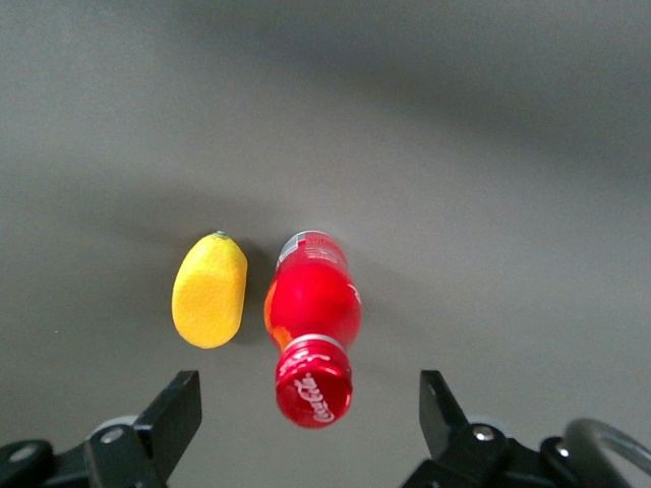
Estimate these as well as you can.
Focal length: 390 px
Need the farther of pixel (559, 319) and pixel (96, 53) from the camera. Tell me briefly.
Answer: Pixel (559, 319), it's more distant.
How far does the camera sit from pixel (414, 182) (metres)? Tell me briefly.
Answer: 0.295 meters from the camera.
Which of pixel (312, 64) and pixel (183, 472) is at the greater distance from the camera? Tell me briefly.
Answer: It would be pixel (183, 472).
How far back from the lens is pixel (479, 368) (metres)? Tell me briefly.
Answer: Approximately 0.331 meters.
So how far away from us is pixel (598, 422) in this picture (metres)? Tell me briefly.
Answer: Somewhere near 0.352 meters.
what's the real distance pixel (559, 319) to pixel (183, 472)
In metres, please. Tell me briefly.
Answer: Estimated: 0.344 meters.
